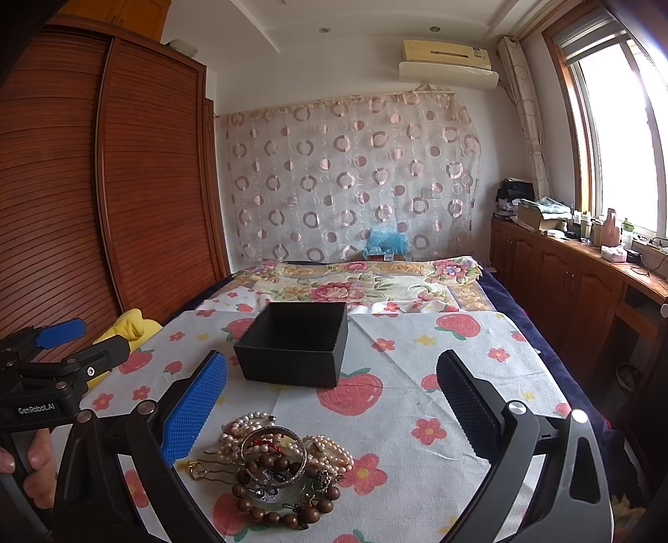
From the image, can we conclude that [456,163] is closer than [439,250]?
Yes

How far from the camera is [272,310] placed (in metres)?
0.408

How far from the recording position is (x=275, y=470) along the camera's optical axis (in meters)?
0.175

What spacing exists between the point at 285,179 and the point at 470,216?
1.656 m

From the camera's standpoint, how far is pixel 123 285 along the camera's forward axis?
759 millimetres

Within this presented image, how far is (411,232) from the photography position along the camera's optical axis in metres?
2.121

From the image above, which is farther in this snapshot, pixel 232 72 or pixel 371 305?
pixel 232 72

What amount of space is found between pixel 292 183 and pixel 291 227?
0.404 metres

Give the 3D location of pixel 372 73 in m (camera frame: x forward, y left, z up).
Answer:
(1.672, -0.344, 1.809)

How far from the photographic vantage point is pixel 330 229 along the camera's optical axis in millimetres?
2219

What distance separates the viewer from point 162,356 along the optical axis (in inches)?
14.40

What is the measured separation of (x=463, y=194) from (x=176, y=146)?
2098 millimetres

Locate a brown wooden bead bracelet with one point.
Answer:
(284, 489)

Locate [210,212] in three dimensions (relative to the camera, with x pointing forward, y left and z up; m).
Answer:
(1.348, 0.715, 0.405)

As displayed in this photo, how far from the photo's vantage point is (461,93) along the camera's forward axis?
1.591m

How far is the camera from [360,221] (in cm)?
217.1

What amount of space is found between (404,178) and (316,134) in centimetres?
83.9

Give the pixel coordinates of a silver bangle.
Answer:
[274,457]

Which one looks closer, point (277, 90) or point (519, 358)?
point (519, 358)
